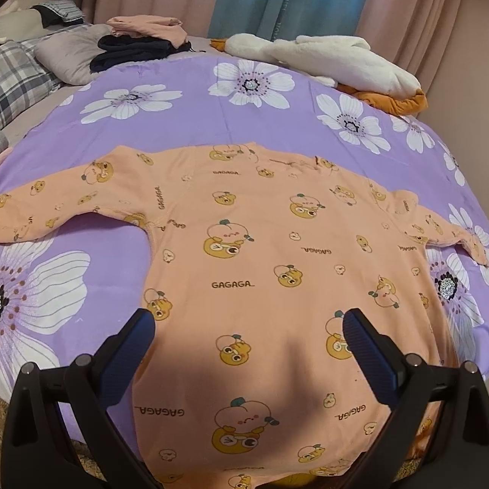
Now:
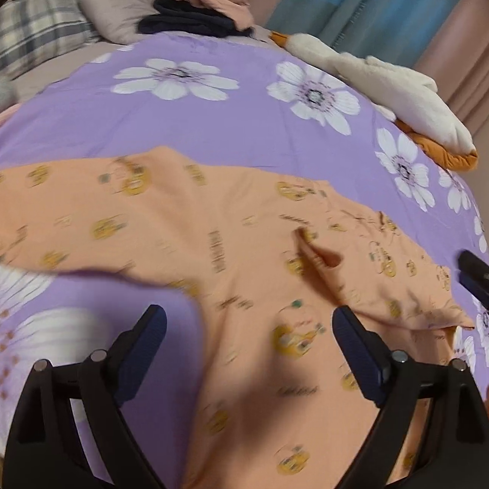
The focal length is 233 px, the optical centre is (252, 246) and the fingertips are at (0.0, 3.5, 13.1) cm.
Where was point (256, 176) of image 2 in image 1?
[191, 150]
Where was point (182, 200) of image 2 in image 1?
[135, 175]
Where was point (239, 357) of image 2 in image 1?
[174, 259]
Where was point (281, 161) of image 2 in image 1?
[216, 139]
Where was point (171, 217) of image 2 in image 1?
[128, 187]
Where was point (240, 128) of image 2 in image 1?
[182, 124]
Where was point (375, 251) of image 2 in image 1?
[308, 184]
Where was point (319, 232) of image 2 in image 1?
[248, 177]
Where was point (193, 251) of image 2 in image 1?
[142, 201]
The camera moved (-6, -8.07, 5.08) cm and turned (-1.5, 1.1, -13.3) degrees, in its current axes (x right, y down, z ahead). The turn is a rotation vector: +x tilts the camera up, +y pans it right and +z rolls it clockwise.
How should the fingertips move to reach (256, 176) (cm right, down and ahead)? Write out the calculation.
Same point in image 1: (191, 150)
Lens distortion: too large to triangulate
Depth by eye ~ 24.1 cm
Right of the camera ~ 0.5 cm
Down from the camera ~ -7.4 cm
Offset = (right, down, depth) - fingertips = (0.5, -7.4, 24.1) - (0.0, 3.5, 13.1) = (0.5, -10.9, 11.0) cm
Is that point where the fingertips would close? no
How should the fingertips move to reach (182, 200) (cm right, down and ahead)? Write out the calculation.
Same point in image 1: (135, 175)
Lens distortion: too large to triangulate
Depth by eye ~ 18.0 cm
Right of the camera ~ -5.6 cm
Down from the camera ~ -3.7 cm
Offset = (right, down, depth) - fingertips = (-5.6, -3.7, 18.0) - (0.0, 3.5, 13.1) = (-5.6, -7.2, 4.9) cm
Is that point where the fingertips would close? no
